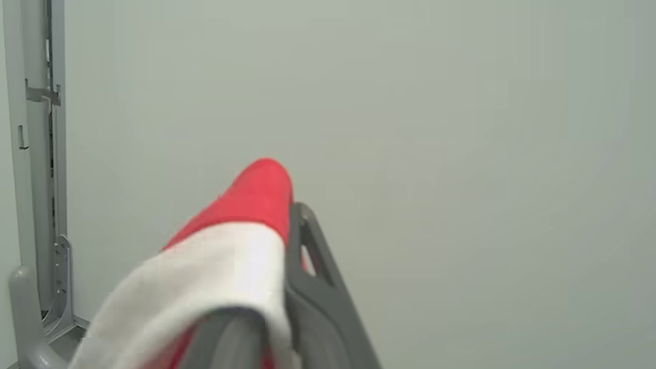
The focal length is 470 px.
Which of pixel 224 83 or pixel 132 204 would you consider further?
pixel 132 204

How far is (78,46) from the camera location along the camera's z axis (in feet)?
2.126

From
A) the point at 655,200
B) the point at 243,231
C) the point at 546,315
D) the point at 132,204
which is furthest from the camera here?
the point at 132,204

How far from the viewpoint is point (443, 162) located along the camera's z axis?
568 mm

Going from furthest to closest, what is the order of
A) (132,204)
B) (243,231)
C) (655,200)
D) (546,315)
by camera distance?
(132,204)
(546,315)
(655,200)
(243,231)

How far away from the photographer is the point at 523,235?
56.8cm

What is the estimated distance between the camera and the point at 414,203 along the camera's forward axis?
591mm

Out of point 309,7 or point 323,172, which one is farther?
point 323,172

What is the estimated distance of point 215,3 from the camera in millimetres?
575

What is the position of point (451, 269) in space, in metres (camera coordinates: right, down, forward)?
(0.151, 0.106, 0.602)

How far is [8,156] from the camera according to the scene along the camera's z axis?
0.578 meters

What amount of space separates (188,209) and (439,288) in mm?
365

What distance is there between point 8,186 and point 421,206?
55.4 centimetres

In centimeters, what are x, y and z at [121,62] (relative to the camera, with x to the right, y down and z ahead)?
(-29.8, -17.6, 63.9)

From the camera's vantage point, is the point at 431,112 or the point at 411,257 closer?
the point at 431,112

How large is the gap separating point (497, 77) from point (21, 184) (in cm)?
63.3

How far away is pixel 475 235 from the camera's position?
582 millimetres

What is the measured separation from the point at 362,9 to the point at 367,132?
144 millimetres

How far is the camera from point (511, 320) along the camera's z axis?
60.0cm

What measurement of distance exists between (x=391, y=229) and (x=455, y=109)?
0.166 m

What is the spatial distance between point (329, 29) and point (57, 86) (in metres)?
0.441

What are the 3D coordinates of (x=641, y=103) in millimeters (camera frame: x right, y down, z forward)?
(312, -81, 502)

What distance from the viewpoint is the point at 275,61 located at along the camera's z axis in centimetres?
58.1
